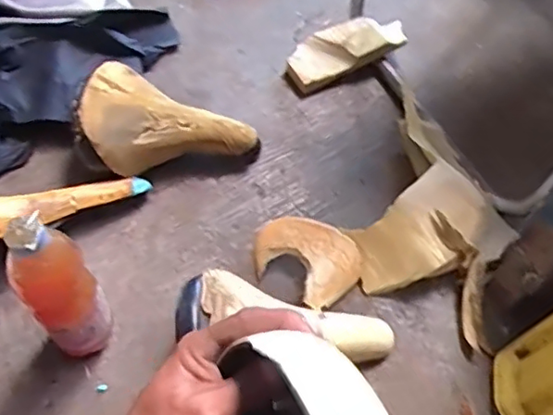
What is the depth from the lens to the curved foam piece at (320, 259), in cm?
71.4
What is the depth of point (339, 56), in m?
0.883
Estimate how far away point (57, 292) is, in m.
0.558
